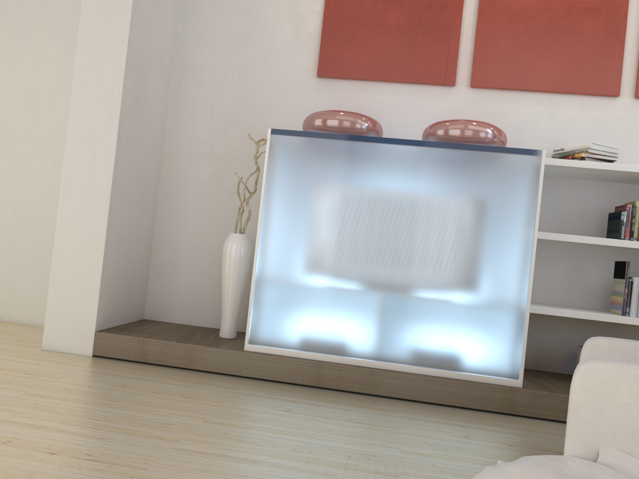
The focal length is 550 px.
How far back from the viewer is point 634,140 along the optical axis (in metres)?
3.82

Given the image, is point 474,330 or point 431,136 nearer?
point 474,330

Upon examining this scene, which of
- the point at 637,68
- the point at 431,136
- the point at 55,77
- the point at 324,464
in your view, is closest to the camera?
the point at 324,464

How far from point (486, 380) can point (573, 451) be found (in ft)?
4.58

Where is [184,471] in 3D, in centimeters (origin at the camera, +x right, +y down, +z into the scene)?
(-48, 83, 198)

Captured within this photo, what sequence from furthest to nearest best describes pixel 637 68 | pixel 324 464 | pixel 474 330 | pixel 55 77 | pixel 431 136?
pixel 55 77, pixel 637 68, pixel 431 136, pixel 474 330, pixel 324 464

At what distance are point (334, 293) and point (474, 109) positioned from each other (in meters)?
1.73

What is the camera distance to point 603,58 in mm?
3829

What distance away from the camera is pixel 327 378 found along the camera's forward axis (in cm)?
333

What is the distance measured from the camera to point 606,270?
3.82 meters

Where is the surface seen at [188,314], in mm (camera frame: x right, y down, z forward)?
(-990, 565, 4192)

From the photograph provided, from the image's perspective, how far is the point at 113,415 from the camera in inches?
97.8

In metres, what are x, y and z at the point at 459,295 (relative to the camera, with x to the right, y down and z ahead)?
(0.83, 0.33, 3.28)

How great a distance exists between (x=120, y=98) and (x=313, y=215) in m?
1.47

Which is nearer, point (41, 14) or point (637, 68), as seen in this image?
point (637, 68)

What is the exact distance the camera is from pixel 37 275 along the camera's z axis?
438 cm

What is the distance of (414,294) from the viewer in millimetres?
3313

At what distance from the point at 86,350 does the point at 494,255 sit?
2.61m

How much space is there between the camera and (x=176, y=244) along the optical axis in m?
4.22

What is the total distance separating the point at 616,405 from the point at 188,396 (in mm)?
1993

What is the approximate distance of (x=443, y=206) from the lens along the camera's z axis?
10.8 feet

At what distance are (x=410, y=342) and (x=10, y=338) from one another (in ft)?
8.94

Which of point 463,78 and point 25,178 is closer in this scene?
point 463,78
